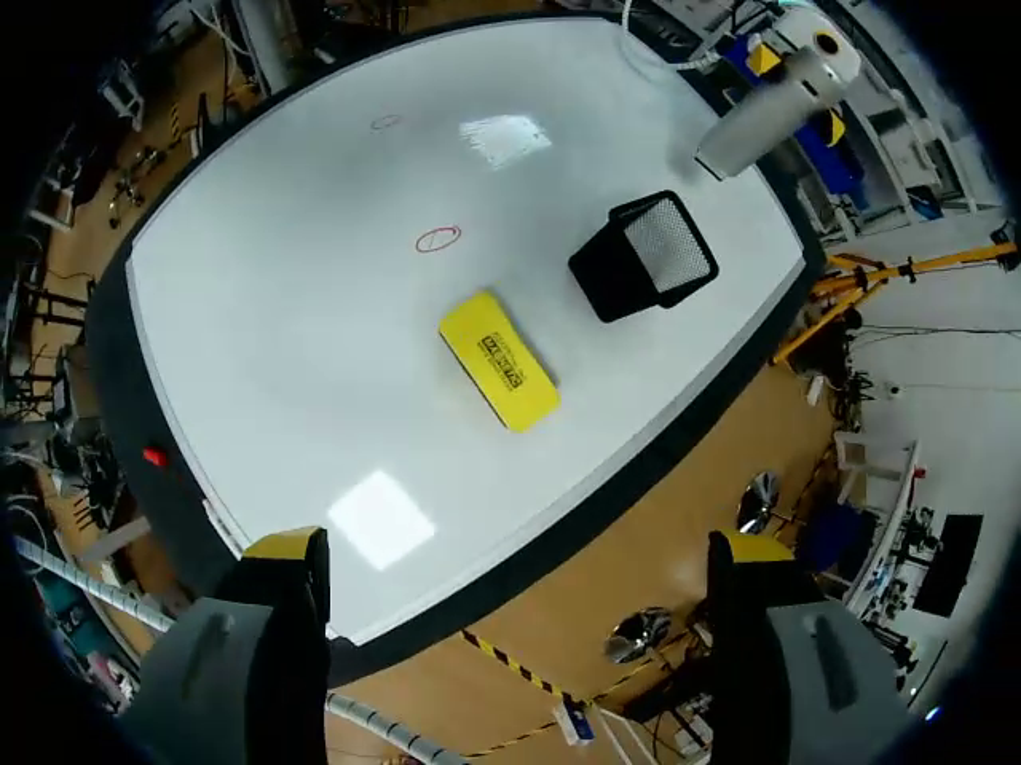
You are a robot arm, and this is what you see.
Find the distance between the yellow eraser near (476, 330) and the camera. (Unit: inches)
10.1 inches
What's the overall length of the yellow eraser near (476, 330), in inches?
4.3 inches
how wide would u say the yellow eraser near (476, 330) is
(Unit: inches)
1.9 inches
